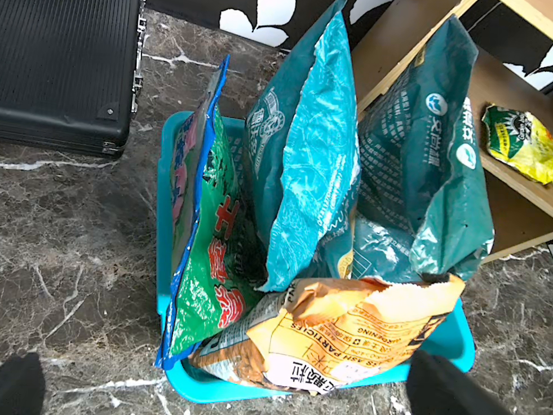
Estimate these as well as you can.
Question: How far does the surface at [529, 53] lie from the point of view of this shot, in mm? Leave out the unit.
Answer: 792

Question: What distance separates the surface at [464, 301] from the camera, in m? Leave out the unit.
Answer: 0.646

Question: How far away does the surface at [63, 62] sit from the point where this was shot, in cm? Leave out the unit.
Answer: 39.1

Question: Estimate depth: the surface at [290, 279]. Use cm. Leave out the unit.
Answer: 23.8

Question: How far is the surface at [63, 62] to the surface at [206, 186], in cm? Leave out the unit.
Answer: 27.4

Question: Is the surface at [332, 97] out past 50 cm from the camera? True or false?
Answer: false

